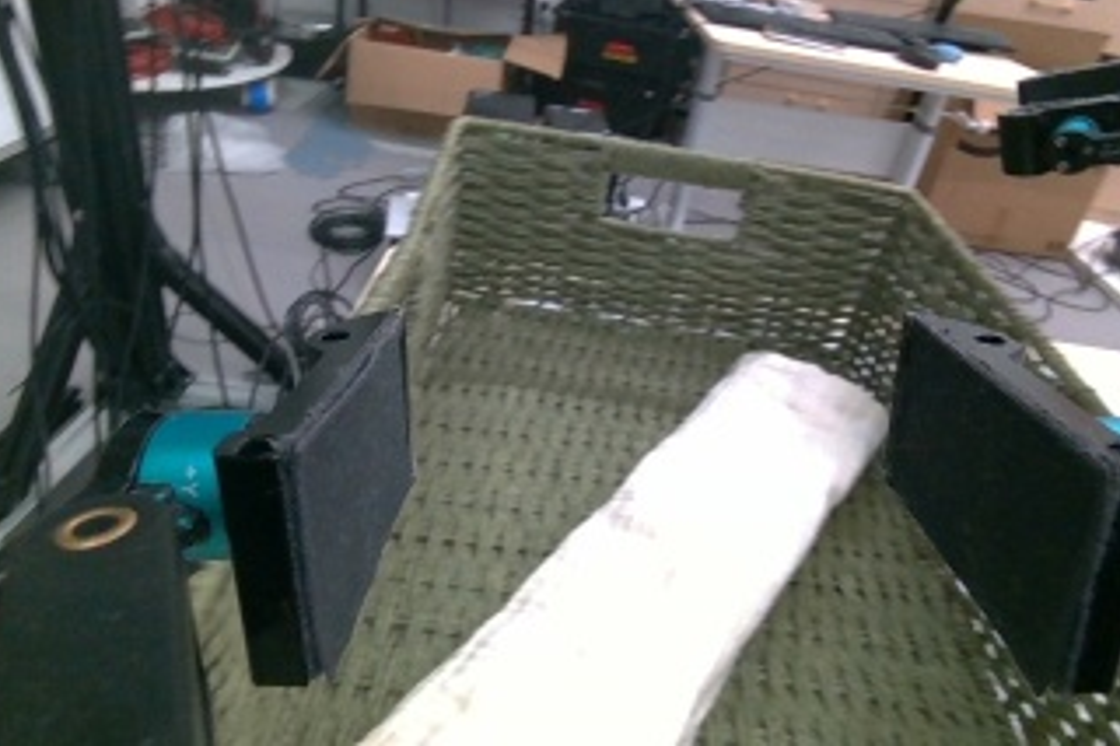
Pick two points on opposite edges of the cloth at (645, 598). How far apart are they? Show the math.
Real size ≈ 7.5 cm
Opposite edges: (577, 531), (724, 676)
Size in the image = √((724 - 577)² + (676 - 531)²) = 206 px
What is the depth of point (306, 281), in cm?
174.8
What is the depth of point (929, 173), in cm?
238.6
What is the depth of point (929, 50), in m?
1.595
